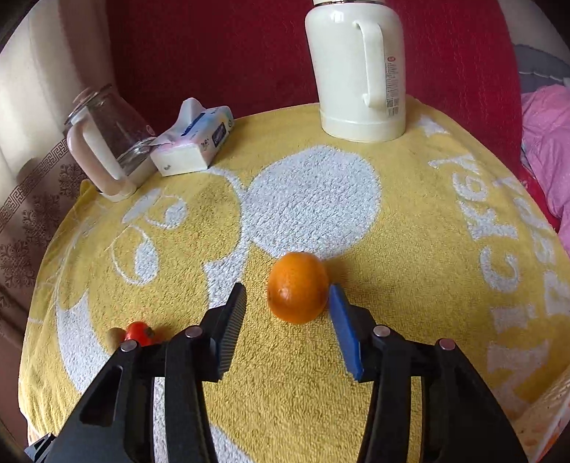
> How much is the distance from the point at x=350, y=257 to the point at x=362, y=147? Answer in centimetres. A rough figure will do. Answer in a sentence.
The distance from the point at x=350, y=257 to the point at x=362, y=147 is 15 centimetres.
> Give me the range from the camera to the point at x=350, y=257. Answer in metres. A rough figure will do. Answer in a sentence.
The depth of the point at x=350, y=257 is 0.16 metres.
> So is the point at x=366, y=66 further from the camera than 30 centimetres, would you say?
No.
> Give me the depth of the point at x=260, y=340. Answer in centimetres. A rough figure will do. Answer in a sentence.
The estimated depth of the point at x=260, y=340 from the camera is 14 centimetres.
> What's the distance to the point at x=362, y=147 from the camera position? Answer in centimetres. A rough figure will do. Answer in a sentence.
The point at x=362, y=147 lies at roughly 25 centimetres from the camera.
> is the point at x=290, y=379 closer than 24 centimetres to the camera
Yes.
